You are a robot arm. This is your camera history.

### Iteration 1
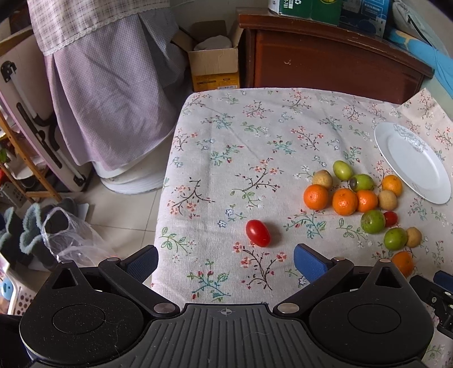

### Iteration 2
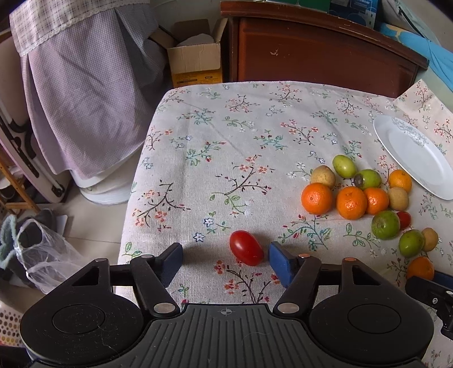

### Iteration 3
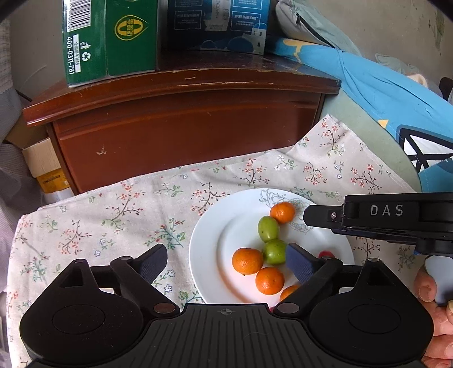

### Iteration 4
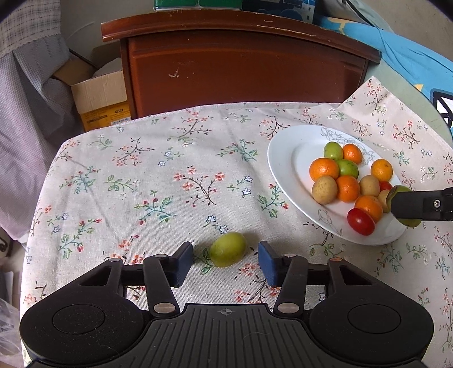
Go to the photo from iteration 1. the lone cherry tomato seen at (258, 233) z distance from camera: 20.2 centimetres
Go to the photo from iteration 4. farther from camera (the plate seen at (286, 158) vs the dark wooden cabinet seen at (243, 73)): the dark wooden cabinet
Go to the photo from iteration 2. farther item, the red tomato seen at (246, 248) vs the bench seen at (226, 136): the bench
